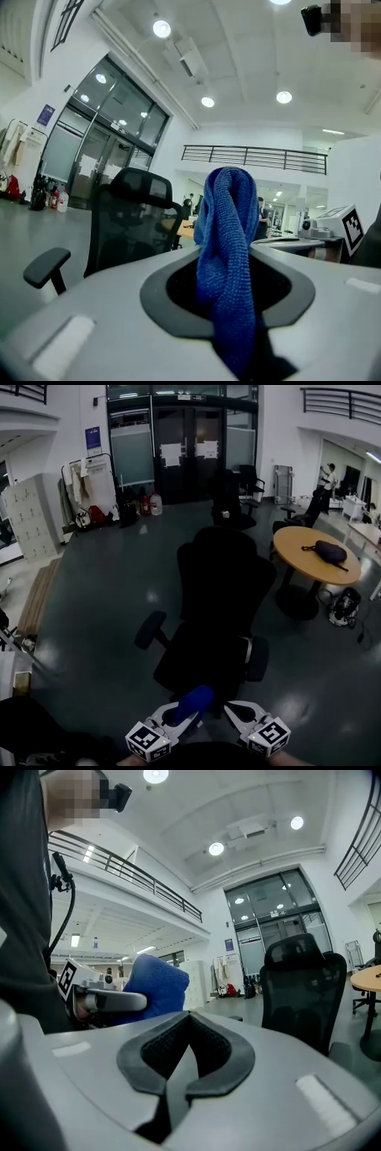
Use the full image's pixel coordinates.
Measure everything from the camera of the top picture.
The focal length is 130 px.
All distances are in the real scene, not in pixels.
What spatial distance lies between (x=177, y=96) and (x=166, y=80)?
2.578ft

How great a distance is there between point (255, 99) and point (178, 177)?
15.431 feet

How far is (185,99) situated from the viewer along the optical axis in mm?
4823

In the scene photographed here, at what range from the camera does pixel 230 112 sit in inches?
192.01

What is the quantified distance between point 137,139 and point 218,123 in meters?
3.527

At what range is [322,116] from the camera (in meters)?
2.674

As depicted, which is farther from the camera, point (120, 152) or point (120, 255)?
point (120, 152)

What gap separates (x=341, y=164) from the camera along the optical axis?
5.979 ft

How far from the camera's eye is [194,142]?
18.842ft

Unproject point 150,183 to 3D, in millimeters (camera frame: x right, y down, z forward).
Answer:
(-224, -40, 715)

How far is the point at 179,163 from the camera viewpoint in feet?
19.028

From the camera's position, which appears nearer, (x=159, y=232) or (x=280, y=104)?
(x=159, y=232)

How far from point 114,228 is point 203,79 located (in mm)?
5332

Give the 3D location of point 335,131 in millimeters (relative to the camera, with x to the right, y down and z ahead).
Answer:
(5654, -2405, 2633)

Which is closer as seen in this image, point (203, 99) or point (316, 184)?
point (316, 184)

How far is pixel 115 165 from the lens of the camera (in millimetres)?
3974

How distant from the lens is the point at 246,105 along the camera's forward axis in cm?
421.7

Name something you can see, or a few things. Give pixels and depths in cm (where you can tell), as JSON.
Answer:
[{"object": "chair", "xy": [134, 217], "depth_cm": 68.2}, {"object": "cloth", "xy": [226, 249]}]
